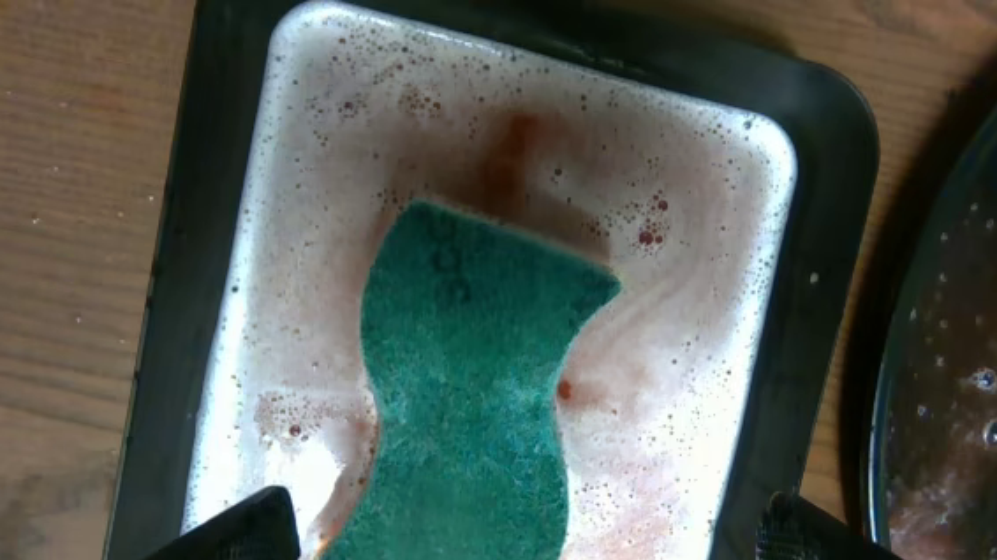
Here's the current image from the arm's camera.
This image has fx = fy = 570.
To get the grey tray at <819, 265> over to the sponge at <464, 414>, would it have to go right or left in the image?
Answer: left
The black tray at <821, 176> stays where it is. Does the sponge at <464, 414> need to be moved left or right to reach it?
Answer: right
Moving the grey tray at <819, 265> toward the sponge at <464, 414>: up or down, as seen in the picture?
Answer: down
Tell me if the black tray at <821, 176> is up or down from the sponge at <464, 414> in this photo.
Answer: up
